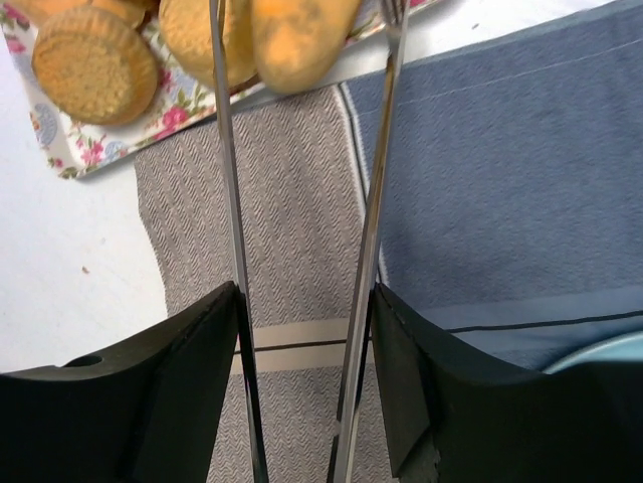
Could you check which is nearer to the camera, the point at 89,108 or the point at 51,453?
the point at 51,453

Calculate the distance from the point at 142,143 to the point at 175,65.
~2.1 in

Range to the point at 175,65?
~9.8 in

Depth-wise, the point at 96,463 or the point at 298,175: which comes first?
the point at 96,463

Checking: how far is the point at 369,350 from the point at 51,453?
~7.5 in

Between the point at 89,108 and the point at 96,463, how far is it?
~9.2 in

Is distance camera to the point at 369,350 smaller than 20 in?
yes

